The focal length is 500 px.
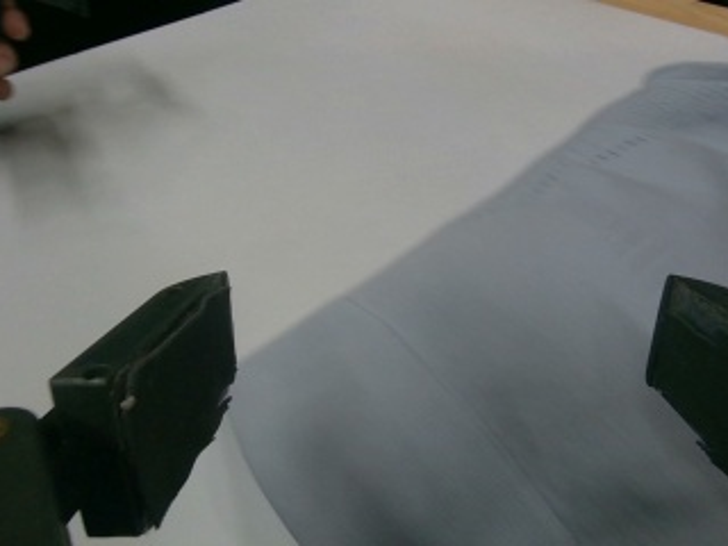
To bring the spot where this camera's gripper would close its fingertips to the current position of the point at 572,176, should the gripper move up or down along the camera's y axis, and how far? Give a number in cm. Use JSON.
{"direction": "up", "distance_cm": 5.6}

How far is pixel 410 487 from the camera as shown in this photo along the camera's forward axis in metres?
0.155

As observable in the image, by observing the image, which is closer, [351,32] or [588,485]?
[588,485]

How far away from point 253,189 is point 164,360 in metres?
0.235

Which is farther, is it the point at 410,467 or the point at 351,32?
the point at 351,32

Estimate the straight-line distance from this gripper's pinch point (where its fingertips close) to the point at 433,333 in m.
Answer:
0.078

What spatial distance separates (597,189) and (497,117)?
0.102 metres

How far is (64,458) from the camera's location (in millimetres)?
65

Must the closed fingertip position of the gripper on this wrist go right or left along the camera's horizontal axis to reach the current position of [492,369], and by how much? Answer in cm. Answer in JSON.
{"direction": "right", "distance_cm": 3.1}

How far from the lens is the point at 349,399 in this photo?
175mm

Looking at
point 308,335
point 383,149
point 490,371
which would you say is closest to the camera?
point 490,371

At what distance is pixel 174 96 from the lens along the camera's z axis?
15.47 inches

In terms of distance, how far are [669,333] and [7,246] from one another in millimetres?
329

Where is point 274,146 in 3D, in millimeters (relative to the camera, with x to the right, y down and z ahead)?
(-58, -82, 324)

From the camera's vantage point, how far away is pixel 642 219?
0.216 metres

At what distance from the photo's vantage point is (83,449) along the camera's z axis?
0.210 ft

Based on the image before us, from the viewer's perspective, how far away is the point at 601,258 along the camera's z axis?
0.203 meters

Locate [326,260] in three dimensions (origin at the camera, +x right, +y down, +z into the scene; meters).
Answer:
(-0.018, -0.006, 0.245)

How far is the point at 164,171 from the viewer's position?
322 millimetres

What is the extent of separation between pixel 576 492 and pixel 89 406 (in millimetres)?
139

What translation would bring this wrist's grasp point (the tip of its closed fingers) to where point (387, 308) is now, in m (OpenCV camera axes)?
(-0.005, 0.008, 0.092)

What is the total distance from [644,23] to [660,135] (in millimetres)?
167

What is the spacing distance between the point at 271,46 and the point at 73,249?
0.251 metres

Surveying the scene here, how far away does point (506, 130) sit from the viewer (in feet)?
0.980

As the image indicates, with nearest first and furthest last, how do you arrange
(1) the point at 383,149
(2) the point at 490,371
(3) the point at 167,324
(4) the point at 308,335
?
(3) the point at 167,324
(2) the point at 490,371
(4) the point at 308,335
(1) the point at 383,149

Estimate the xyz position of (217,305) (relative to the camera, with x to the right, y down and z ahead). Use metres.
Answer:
(-0.025, 0.006, 0.086)
